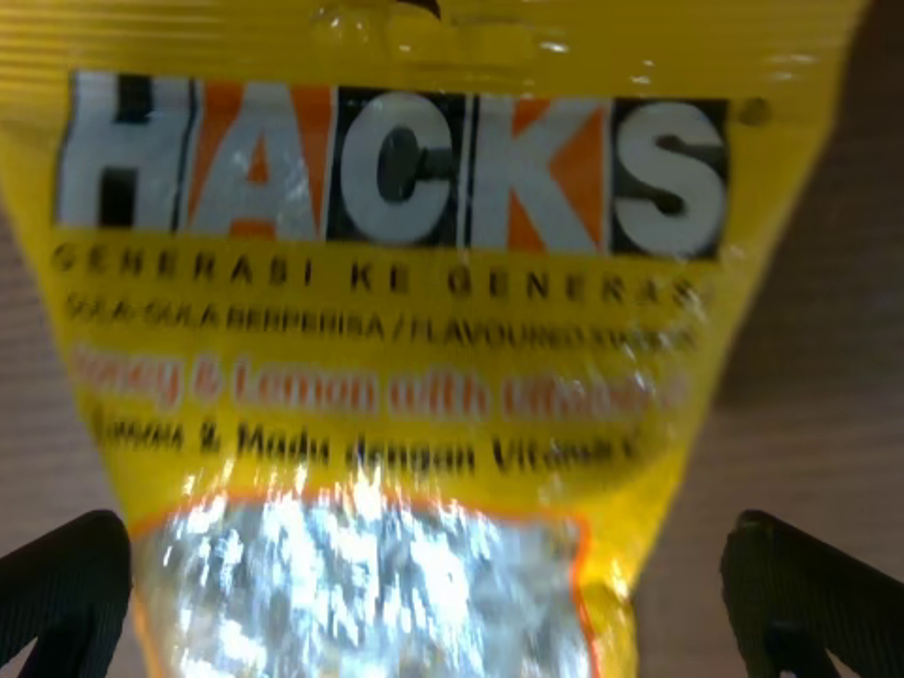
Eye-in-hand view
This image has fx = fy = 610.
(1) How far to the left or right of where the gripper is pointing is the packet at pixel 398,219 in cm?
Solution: Left: 0.3 cm
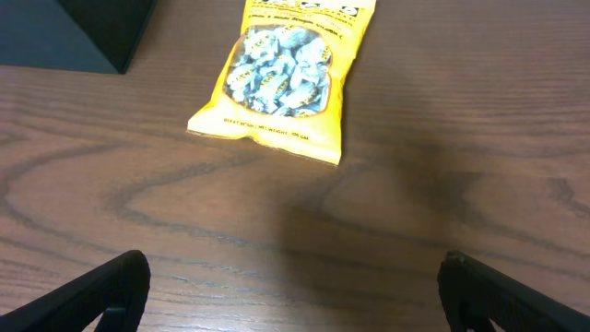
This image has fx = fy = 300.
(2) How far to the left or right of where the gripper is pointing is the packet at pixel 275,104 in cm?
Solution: Left: 1.3 cm
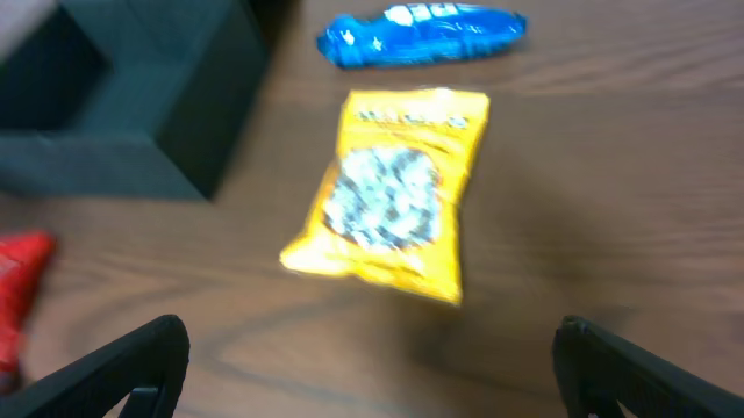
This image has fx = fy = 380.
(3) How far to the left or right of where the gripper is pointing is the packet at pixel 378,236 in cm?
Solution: Right: 0.5 cm
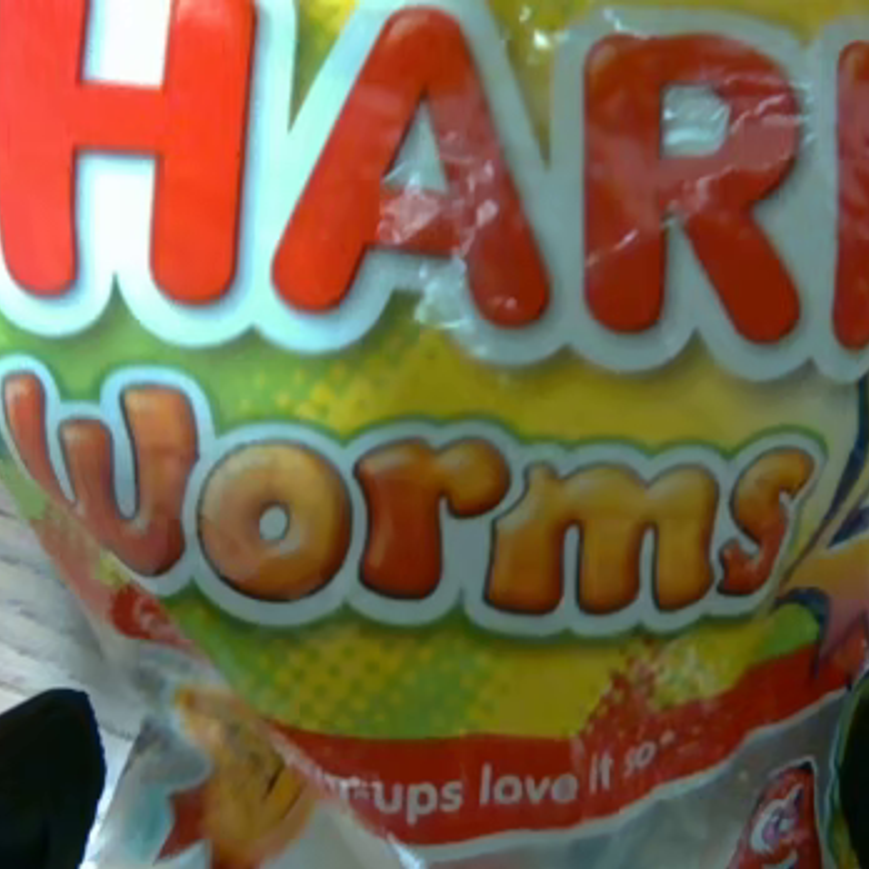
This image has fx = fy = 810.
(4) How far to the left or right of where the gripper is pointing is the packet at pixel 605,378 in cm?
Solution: Right: 1.1 cm
